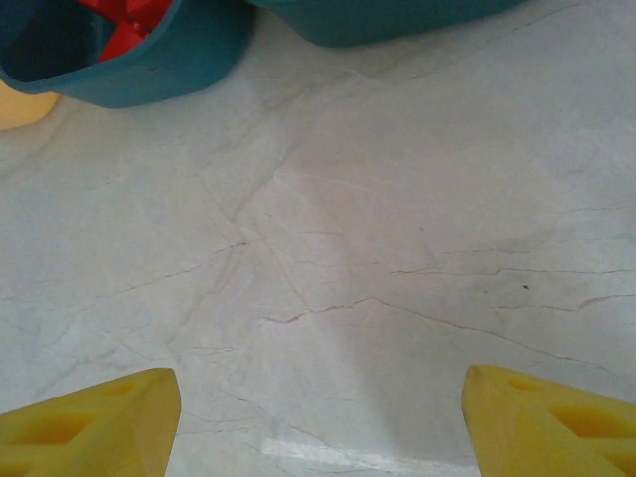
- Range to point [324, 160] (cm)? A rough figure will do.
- 21 cm, roughly.
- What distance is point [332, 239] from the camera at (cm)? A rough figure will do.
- Around 21 cm.
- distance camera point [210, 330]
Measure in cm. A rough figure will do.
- About 24 cm.
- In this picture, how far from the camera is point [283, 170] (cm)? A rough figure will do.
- That's 22 cm.
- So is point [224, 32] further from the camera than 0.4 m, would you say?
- nope
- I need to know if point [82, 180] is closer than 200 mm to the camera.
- nope
